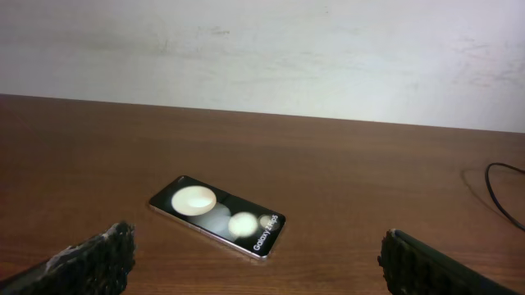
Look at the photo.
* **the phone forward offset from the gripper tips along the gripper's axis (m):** 0.180
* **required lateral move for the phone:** left
